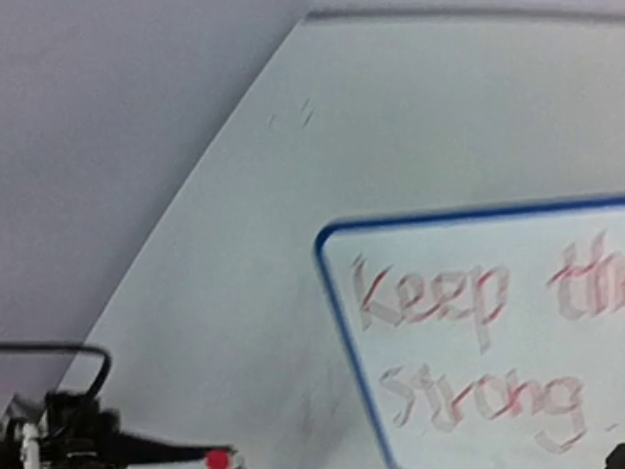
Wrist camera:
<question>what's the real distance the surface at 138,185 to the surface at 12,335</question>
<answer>0.269 m</answer>
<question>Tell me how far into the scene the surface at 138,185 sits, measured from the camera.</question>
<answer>0.788 m</answer>
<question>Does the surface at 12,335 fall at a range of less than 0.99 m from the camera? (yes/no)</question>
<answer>yes</answer>
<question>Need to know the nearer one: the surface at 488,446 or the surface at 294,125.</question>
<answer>the surface at 488,446</answer>
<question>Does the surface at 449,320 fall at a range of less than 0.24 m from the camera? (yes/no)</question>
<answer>no</answer>
